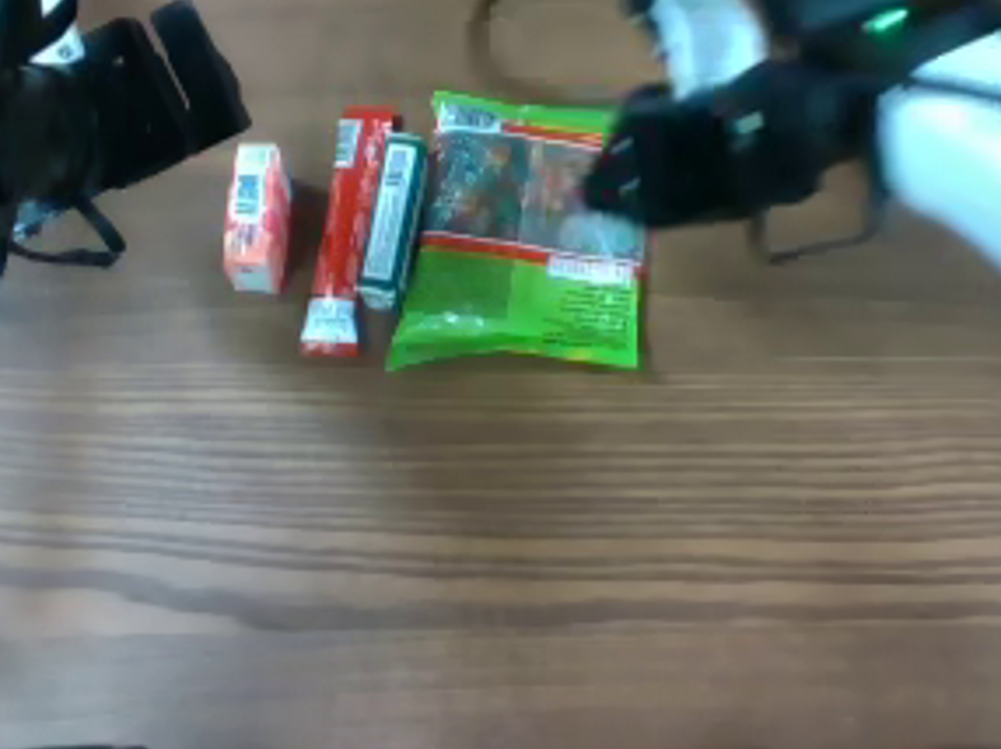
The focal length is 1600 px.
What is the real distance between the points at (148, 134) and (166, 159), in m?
0.01
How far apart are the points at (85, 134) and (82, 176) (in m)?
0.02
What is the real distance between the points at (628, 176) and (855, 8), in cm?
21.2
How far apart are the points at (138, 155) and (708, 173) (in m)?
0.27
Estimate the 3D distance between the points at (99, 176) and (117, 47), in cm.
5.8
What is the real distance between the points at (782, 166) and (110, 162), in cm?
30.3
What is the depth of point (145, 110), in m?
0.71
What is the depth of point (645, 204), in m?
0.79
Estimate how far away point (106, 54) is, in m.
0.71
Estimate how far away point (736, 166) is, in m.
0.75
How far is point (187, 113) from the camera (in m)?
0.72
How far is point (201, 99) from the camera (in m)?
0.73
